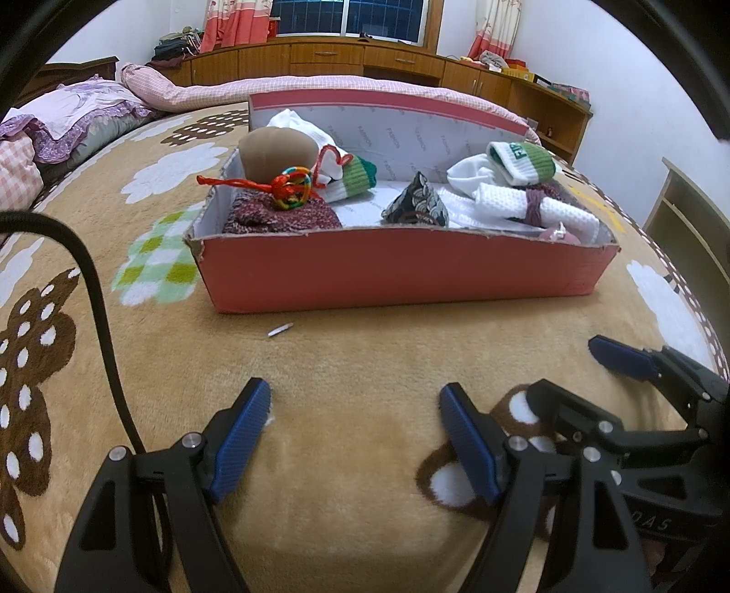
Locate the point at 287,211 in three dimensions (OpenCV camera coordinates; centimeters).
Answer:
(-3.3, -5.1, 13.4)

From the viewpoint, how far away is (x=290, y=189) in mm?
134

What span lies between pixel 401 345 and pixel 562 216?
0.160m

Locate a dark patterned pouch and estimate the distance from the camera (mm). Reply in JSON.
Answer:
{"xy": [417, 203], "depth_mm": 162}

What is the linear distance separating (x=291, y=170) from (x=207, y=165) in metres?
0.235

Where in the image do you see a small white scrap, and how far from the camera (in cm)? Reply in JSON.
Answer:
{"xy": [278, 330], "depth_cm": 13.1}

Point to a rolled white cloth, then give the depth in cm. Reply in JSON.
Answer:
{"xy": [542, 208], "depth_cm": 16.4}

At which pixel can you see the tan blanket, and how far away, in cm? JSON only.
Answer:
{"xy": [347, 365], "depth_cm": 12.1}

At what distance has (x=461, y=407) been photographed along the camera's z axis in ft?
0.303

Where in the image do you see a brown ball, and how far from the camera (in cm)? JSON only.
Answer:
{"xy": [274, 153], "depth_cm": 13.8}

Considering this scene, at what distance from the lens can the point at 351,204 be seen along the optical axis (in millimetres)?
212

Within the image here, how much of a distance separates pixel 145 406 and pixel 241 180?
0.388 feet

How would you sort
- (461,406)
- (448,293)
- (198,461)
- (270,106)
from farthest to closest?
(270,106)
(448,293)
(461,406)
(198,461)

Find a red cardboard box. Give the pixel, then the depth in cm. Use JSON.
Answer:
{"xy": [401, 274], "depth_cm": 12.7}

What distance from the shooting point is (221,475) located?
63mm

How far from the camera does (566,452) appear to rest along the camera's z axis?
0.307 feet

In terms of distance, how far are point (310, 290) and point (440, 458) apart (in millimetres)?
93

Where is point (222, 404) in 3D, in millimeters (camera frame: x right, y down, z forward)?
(-55, 39, 104)

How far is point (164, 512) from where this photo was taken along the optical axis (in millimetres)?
69

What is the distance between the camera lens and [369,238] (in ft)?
0.360

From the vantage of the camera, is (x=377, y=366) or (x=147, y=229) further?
(x=147, y=229)

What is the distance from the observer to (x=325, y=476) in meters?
0.090

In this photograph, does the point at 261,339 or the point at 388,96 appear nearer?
the point at 261,339
